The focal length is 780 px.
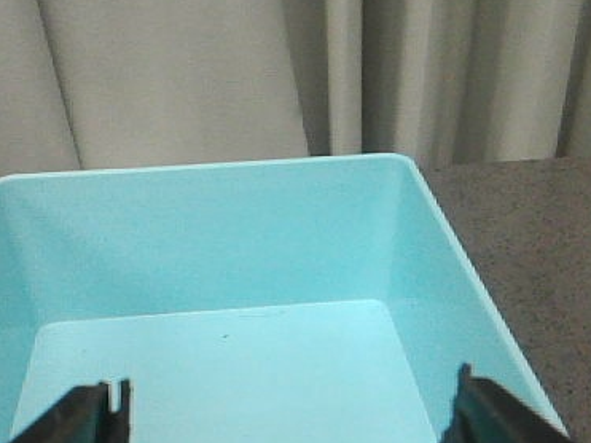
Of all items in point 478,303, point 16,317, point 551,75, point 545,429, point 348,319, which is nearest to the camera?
point 545,429

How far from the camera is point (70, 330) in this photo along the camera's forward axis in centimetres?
47.4

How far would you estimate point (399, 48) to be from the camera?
0.629 m

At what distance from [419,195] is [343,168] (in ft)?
0.175

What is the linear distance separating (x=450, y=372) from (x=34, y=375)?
232 millimetres

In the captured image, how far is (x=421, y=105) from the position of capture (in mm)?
644

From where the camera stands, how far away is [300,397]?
42.5cm

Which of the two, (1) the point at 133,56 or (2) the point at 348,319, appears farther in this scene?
(1) the point at 133,56

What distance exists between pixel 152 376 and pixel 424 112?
13.14 inches

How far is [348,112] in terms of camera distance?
63.4cm

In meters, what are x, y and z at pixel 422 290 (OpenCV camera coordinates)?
(0.068, 0.037, 0.417)

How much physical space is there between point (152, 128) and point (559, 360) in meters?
0.358

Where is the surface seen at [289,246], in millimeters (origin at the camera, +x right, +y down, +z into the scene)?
(-4, 15, 472)

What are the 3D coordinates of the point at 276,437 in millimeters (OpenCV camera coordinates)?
(-10, 111, 400)

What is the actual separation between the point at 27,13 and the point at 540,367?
41.7 cm

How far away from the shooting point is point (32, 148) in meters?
0.616

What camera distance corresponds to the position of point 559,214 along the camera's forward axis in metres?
0.602

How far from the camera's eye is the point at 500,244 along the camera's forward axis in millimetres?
565

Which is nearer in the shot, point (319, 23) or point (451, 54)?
point (319, 23)

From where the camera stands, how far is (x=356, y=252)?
48.1 centimetres

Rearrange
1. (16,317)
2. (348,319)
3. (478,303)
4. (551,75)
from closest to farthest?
1. (478,303)
2. (16,317)
3. (348,319)
4. (551,75)

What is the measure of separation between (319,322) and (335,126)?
21.4 centimetres
